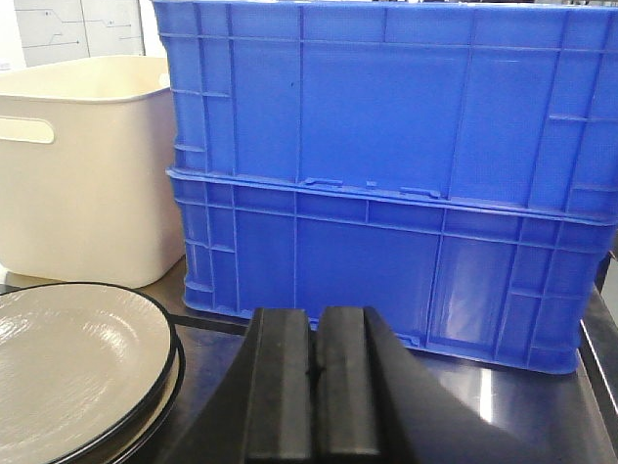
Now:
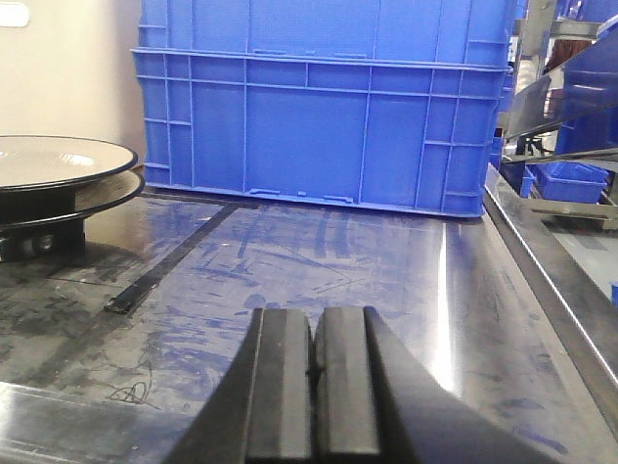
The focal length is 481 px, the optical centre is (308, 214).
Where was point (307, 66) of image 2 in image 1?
[368, 202]
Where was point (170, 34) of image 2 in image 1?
[210, 158]
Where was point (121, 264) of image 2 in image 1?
out of view
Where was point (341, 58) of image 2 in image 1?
[409, 194]
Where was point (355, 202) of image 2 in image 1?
[422, 344]
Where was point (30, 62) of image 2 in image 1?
[59, 179]
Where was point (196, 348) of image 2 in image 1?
out of view
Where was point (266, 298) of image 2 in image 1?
out of view
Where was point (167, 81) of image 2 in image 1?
[208, 208]
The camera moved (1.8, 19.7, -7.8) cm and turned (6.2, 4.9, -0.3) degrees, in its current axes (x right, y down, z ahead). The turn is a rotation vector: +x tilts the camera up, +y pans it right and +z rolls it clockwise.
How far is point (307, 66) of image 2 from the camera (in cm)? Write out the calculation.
In image 1: (368, 202)
Lens distortion: small
Without the rotation = (368, 202) rotated by (-6.2, -4.9, 0.3) degrees = (327, 254)
Parallax in y = 254 − 66 = 188 px
Pixels from centre = 254 − 214 = 40 px
Depth = (focal length × move down − pixels from centre × move ahead) ÷ parallax = (481 × 19.7 − 40 × (-7.8)) ÷ 188 = (9475.7 − (-312)) ÷ 188 = 9787.7 ÷ 188 = 52.1 cm
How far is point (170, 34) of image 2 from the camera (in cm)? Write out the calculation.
In image 1: (210, 158)
Lens distortion: small
Without the rotation = (210, 158) rotated by (-6.2, -4.9, 0.3) degrees = (167, 209)
Parallax in y = 209 − 34 = 175 px
Pixels from centre = 209 − 214 = -5 px
Depth = (focal length × move down − pixels from centre × move ahead) ÷ parallax = (481 × 19.7 − (-5) × (-7.8)) ÷ 175 = (9475.7 − 39) ÷ 175 = 9436.7 ÷ 175 = 53.9 cm
